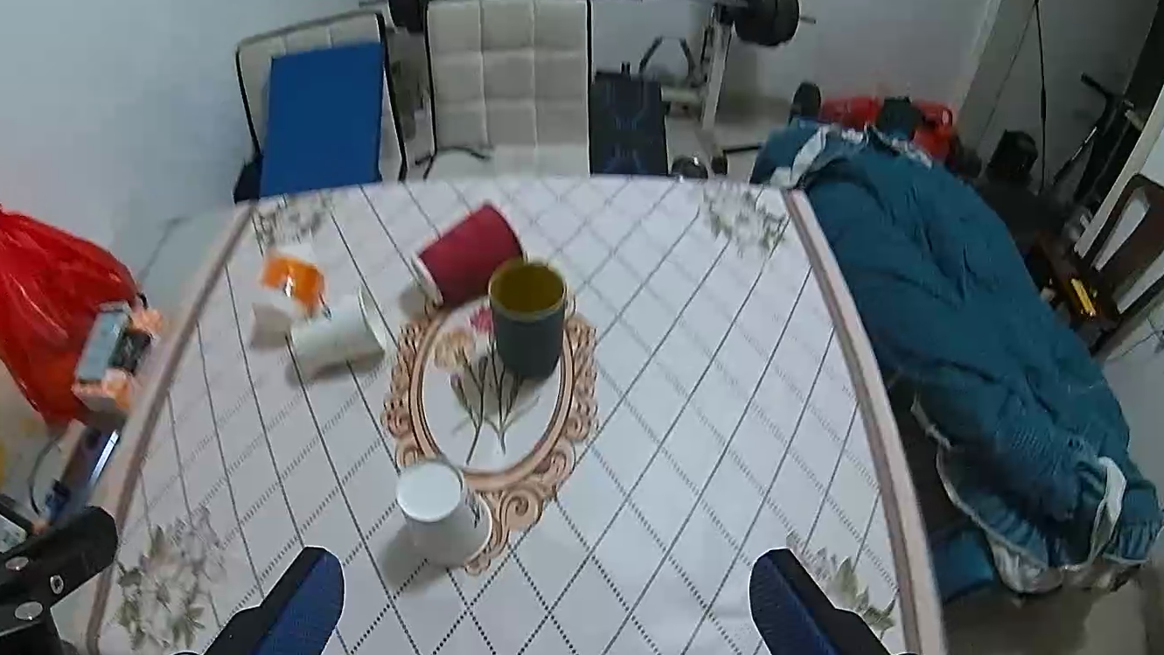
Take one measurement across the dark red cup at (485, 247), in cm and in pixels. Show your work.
Actual size ~ 10.4 cm
Edge pixels: (434, 284), (513, 228)
Size in the image = sqrt((513 - 434)**2 + (284 - 228)**2) = 97 px
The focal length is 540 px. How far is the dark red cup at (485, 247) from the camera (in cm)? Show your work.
Depth = focal length * actual size / size in the image = 540 * 10.4 / 97 = 57.9 cm
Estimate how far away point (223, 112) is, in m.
1.009
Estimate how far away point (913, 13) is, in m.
1.568
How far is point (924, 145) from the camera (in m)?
1.726
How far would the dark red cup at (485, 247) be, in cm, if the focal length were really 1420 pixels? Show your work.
Depth = focal length * actual size / size in the image = 1420 * 10.4 / 97 = 152.2 cm
